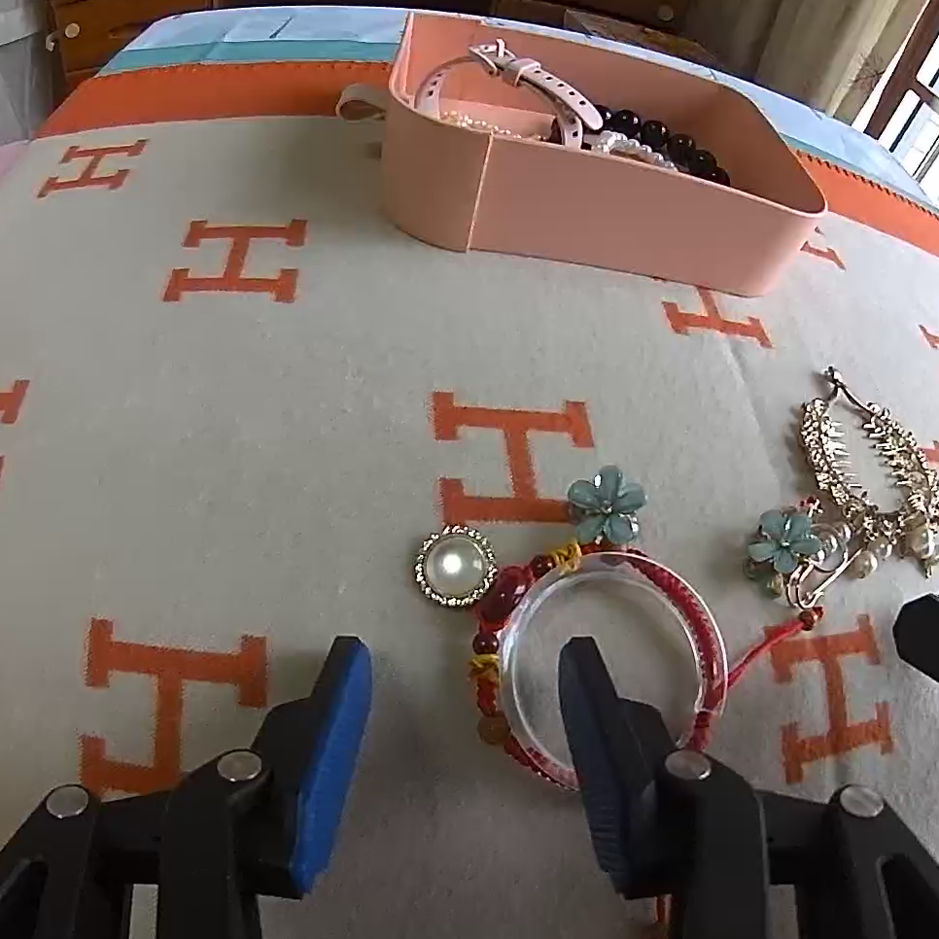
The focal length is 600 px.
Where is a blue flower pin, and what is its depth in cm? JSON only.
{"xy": [604, 504], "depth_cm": 14.9}
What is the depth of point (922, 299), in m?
0.26
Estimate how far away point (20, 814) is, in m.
0.10
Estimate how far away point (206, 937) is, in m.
0.05
